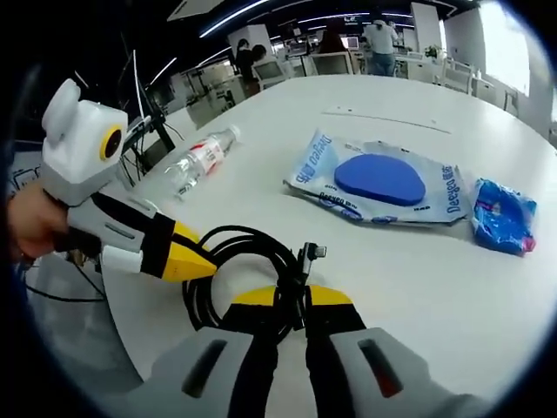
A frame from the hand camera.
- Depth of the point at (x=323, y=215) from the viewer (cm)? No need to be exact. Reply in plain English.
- Approximately 19 centimeters.
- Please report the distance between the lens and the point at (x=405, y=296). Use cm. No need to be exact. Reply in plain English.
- That's 11 centimeters.
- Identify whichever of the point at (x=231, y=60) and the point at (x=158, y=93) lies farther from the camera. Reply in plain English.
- Farther: the point at (x=231, y=60)
